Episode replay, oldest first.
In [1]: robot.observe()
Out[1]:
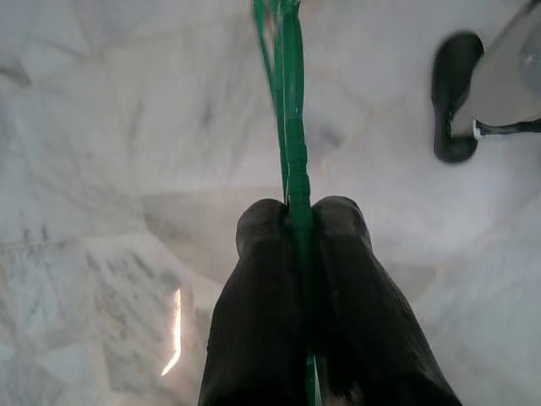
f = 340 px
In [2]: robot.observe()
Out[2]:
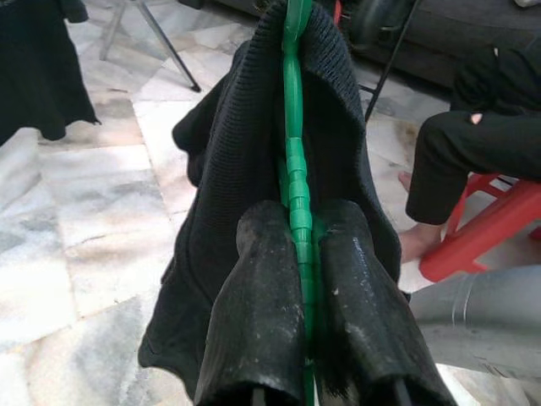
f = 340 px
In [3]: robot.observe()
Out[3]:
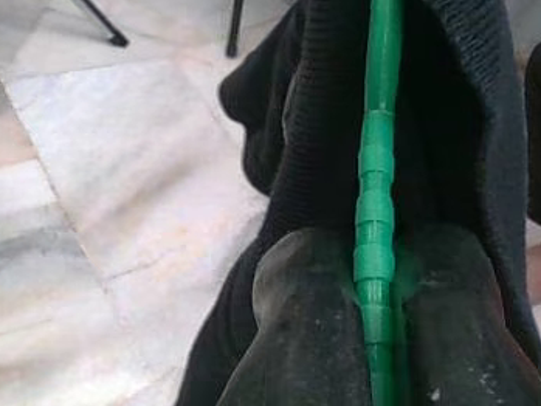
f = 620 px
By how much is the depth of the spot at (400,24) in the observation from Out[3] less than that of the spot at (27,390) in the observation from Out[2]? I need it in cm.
58.6 centimetres.
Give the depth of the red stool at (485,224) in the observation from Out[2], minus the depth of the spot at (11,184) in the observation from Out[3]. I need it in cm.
-24.3 centimetres.
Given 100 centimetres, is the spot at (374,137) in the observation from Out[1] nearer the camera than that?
Yes.
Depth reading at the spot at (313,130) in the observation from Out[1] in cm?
60.4 centimetres.
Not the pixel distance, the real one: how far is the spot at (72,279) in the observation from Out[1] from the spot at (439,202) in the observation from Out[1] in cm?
83.6 centimetres.
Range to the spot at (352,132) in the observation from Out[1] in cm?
58.8 centimetres.
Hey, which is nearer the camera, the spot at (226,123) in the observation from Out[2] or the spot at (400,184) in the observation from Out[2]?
The spot at (226,123) in the observation from Out[2].
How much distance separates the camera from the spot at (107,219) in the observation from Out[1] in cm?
77.4 centimetres.
